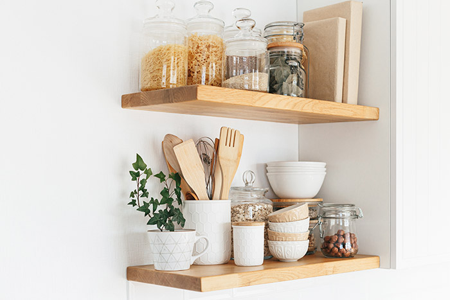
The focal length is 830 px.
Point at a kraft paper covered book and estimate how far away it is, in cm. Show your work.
Pixel: (326, 58)
Opposite edges: (325, 19), (326, 99)
Apparent size = sqrt((326 - 325)^2 + (99 - 19)^2) = 80 px
Actual size: about 21.4 cm
Distance from the camera = focal length * actual size / apparent size = 830 * 21.4 / 80 = 222.0 cm
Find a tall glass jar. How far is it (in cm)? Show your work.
Pixel: (251, 205)
Opposite edges: (242, 175), (269, 257)
Apparent size = sqrt((269 - 242)^2 + (257 - 175)^2) = 86 px
Actual size: about 21.7 cm
Distance from the camera = focal length * actual size / apparent size = 830 * 21.7 / 86 = 209.4 cm
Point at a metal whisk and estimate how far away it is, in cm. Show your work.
Pixel: (207, 161)
Opposite edges: (204, 136), (211, 198)
Apparent size = sqrt((211 - 204)^2 + (198 - 136)^2) = 62 px
Actual size: about 15.6 cm
Distance from the camera = focal length * actual size / apparent size = 830 * 15.6 / 62 = 208.8 cm
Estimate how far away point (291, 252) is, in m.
2.050
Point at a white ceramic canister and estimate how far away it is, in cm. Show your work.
Pixel: (211, 228)
Opposite edges: (202, 200), (219, 264)
Apparent size = sqrt((219 - 202)^2 + (264 - 200)^2) = 66 px
Actual size: about 15.9 cm
Distance from the camera = focal length * actual size / apparent size = 830 * 15.9 / 66 = 200.0 cm
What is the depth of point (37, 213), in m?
1.822
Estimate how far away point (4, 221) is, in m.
1.776
